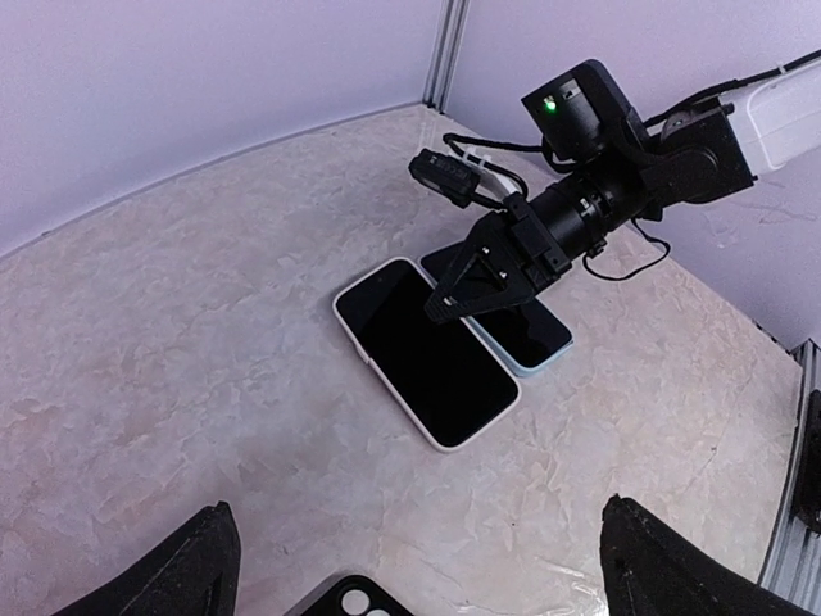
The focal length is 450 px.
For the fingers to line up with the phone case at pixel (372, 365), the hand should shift 29 mm to the left.
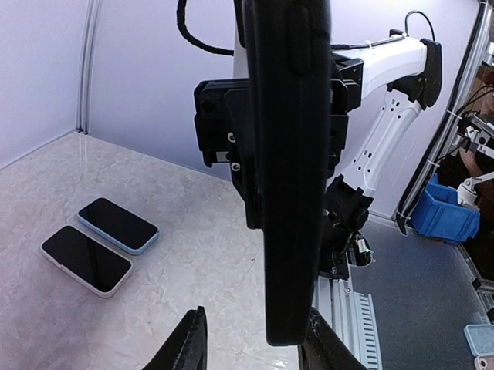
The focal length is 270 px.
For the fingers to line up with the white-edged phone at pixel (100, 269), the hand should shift 215 mm to the left.
